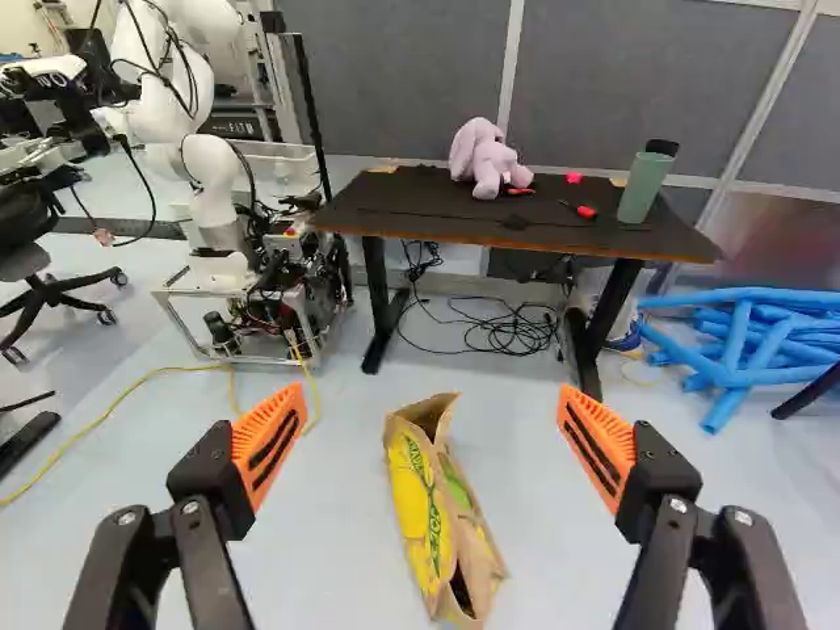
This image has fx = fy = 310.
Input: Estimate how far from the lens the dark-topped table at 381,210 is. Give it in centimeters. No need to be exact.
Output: about 95 cm
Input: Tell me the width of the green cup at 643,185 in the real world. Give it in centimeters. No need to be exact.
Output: about 9 cm
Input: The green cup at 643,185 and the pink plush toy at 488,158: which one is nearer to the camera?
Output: the green cup
